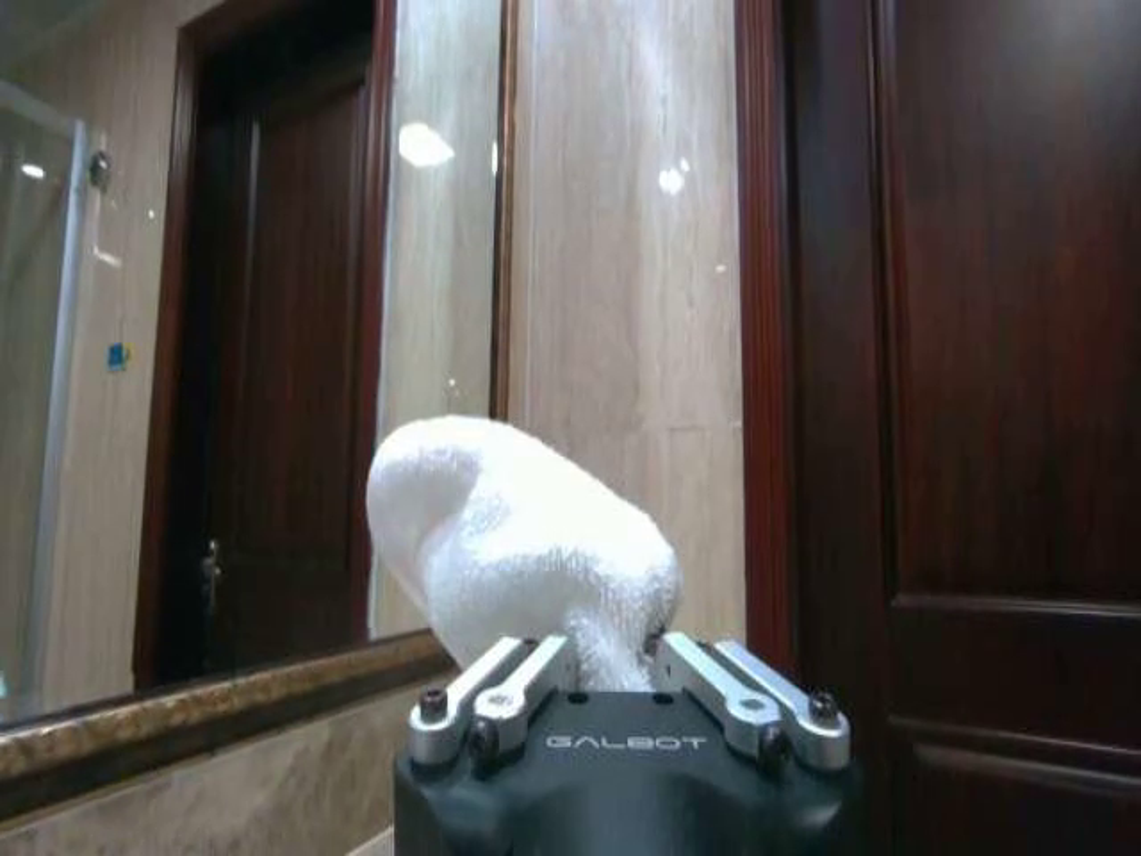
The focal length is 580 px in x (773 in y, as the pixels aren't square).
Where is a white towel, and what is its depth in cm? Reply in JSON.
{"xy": [505, 539], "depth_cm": 19.6}
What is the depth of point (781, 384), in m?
0.840
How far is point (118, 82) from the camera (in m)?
1.685
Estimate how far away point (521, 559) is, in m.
0.190
